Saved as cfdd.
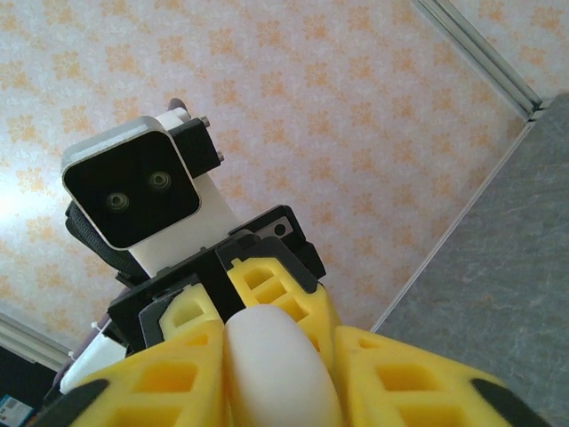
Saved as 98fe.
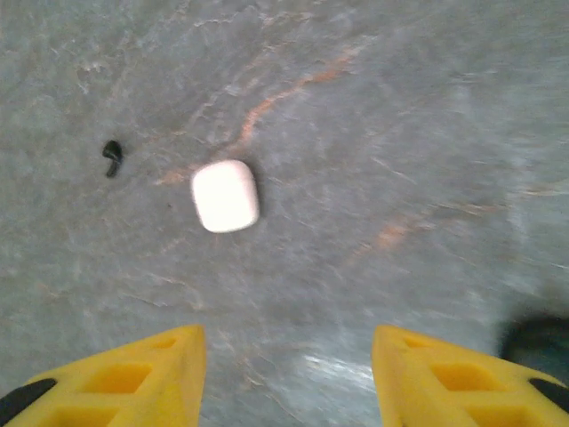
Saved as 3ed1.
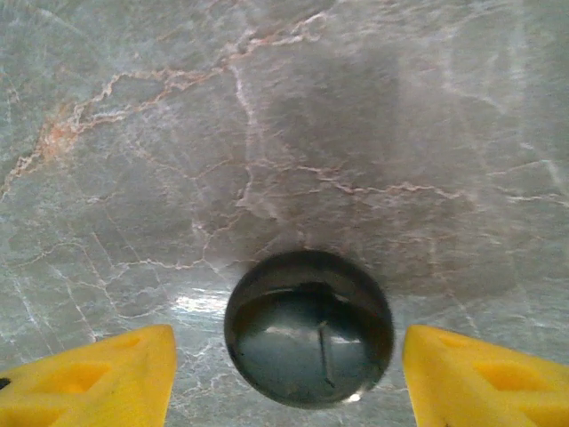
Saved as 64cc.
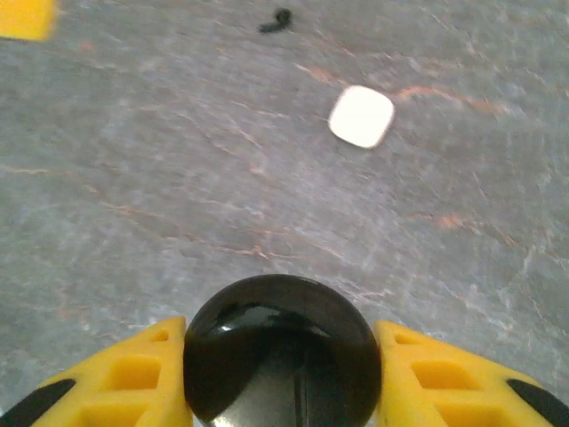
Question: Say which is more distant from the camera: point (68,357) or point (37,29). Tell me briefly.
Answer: That's point (37,29).

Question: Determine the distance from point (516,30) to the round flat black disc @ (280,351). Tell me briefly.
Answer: approx 0.343 m

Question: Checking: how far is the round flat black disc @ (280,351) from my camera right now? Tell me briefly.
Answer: It's 0.074 m away.

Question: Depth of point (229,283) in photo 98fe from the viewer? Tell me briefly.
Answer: Estimated at 0.252 m.

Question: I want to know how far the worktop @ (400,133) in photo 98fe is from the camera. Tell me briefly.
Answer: About 0.186 m.

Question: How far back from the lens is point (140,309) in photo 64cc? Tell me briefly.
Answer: Approximately 0.287 m.

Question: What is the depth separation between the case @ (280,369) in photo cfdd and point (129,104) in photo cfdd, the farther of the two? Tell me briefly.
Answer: Around 0.585 m deeper.

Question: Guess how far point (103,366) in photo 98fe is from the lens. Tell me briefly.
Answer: It's about 0.070 m away.

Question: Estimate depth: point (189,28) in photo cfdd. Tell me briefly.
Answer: 0.650 m or so.

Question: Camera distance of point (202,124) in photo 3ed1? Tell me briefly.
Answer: It's roughly 0.100 m from the lens.

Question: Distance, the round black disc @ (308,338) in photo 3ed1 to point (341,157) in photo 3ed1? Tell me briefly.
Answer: It's about 0.050 m.

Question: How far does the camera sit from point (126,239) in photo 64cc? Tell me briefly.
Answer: Around 0.301 m.

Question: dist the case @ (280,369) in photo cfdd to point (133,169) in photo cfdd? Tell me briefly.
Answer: approx 0.098 m

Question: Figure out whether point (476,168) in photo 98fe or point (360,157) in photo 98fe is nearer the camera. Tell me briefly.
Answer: It looks like point (476,168) in photo 98fe is nearer.

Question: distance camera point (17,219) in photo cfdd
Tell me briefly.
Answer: I'd estimate 0.654 m.

